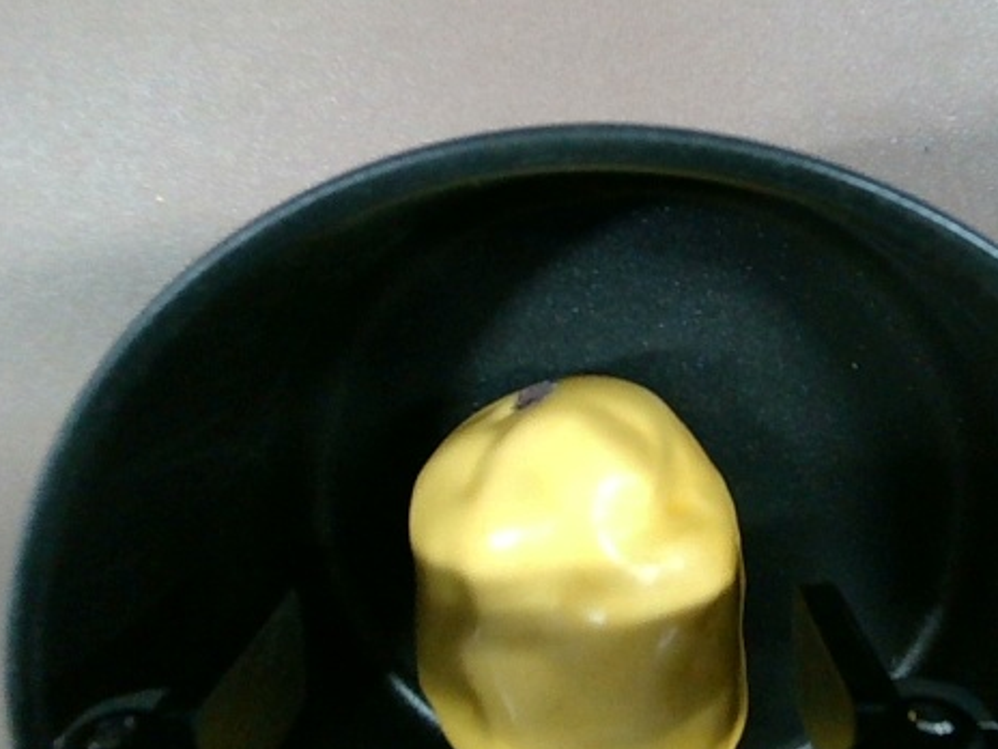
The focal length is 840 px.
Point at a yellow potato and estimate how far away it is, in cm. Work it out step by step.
Position in the image: (579, 603)
Opposite edges: (415, 596), (742, 589)
Size in pixels = √((742 − 415)² + (596 − 589)²) = 327 px
Real size ≈ 5.9 cm
Depth = focal length × real size / size in pixels = 840 × 5.9 / 327 = 15.2 cm
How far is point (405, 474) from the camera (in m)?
0.197
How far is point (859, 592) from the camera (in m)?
0.191
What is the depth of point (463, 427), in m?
0.157
